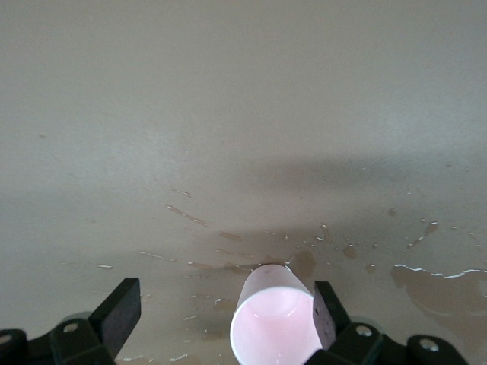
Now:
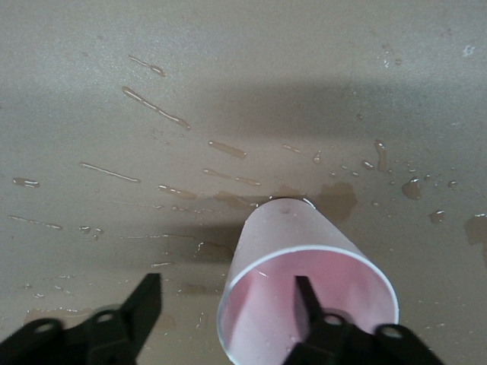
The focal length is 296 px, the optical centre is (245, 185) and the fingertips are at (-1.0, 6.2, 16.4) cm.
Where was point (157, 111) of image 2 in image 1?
[187, 217]
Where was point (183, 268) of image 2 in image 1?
[205, 319]
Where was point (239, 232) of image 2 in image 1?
[241, 289]
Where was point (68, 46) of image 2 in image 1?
[136, 185]
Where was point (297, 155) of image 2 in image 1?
[274, 236]
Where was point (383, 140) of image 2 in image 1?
[325, 222]
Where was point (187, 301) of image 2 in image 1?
[209, 345]
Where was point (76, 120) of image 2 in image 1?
[138, 226]
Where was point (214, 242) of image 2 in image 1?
[225, 299]
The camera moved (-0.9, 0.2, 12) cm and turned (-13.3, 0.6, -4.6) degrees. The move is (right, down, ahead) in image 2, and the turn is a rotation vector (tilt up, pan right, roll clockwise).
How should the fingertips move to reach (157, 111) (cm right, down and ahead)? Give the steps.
In image 1: (187, 217)
Lens distortion: small
Without the rotation = (187, 217) rotated by (13.3, -0.6, 4.6) degrees = (184, 143)
Parallax in y = 143 - 111 = 32 px
Pixels from centre = 143 - 185 = -42 px
Depth = (focal length * move down - pixels from centre * move ahead) / parallax = (296 * 0.2 - (-42) * 12) / 32 = (59.2 - (-504)) / 32 = 563.2 / 32 = 17.6 cm
Right of the camera = (x - centre x) * depth / focal length = (157 - 245) * 17.6 / 296 = -5.2 cm
Down from the camera = (y - centre y) * depth / focal length = (111 - 185) * 17.6 / 296 = -4.4 cm
Offset = (right, down, depth) - fingertips = (-5.2, -4.4, 17.6) - (-1.0, 6.2, 16.4) = (-4.2, -10.6, 1.2) cm
Between the fingers? no
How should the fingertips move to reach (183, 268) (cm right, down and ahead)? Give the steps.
In image 1: (205, 319)
Lens distortion: small
Without the rotation = (205, 319) rotated by (13.3, -0.6, 4.6) degrees = (198, 240)
Parallax in y = 240 - 268 = -28 px
Pixels from centre = 240 - 185 = 55 px
Depth = (focal length * move down - pixels from centre * move ahead) / parallax = (296 * 0.2 - 55 * 12) / (-28) = (59.2 - 660) / (-28) = -600.8 / (-28) = 21.5 cm
Right of the camera = (x - centre x) * depth / focal length = (183 - 245) * 21.5 / 296 = -4.5 cm
Down from the camera = (y - centre y) * depth / focal length = (268 - 185) * 21.5 / 296 = 6.0 cm
Offset = (right, down, depth) - fingertips = (-4.5, 6.0, 21.5) - (-1.0, 6.2, 16.4) = (-3.5, -0.2, 5.1) cm
Between the fingers? no
